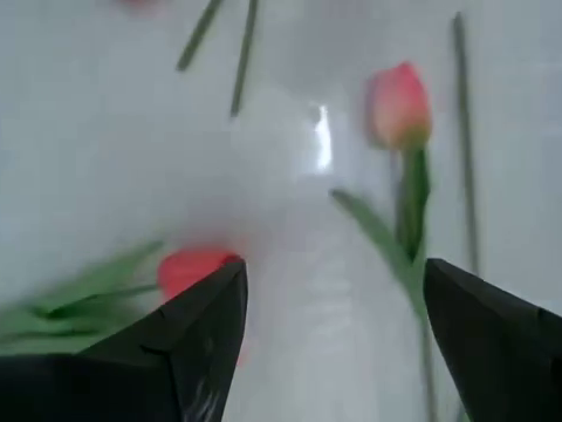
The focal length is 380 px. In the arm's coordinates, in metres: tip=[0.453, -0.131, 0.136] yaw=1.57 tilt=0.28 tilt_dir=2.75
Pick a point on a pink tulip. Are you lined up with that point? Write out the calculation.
Pink tulip: at (398, 106)
Going straight down, the gripper lands at: (297, 221)
Offset right in the image ≈ 0.053 m
Offset up in the image ≈ 0.067 m
Image right, in the arm's axes = (cos(yaw), sin(yaw)) = (cos(1.57), sin(1.57)) = (0.001, 1.000)
Image up, in the arm's axes = (-sin(yaw), cos(yaw)) = (-1.000, 0.001)
Move = offset right × image right + offset up × image up = 0.053 × (0.001, 1.000) + 0.067 × (-1.000, 0.001) = (-0.067, 0.053) m
Target = tip + move = (0.453, -0.131) + (-0.067, 0.053) = (0.386, -0.078) m
Length of the move = √((-0.067)² + 0.053²) = 0.085 m
Lined up (within 0.02 m)? 0.085 ≥ 0.02, so no
